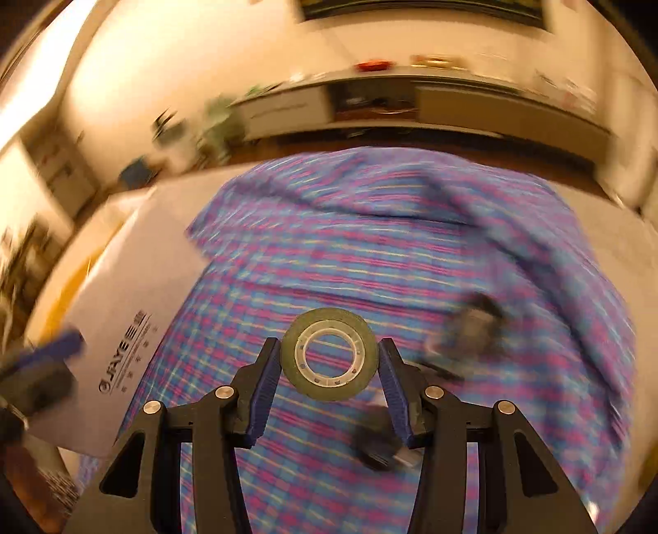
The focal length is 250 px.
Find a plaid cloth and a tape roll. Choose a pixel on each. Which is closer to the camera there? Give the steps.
Plaid cloth: pixel (391, 236), depth ≈ 24.8 cm
Tape roll: pixel (323, 321), depth ≈ 11.6 cm
Depths: 11.6 < 24.8
Answer: tape roll
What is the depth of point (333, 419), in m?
0.163
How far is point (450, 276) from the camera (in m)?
0.208
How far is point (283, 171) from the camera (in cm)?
33.0
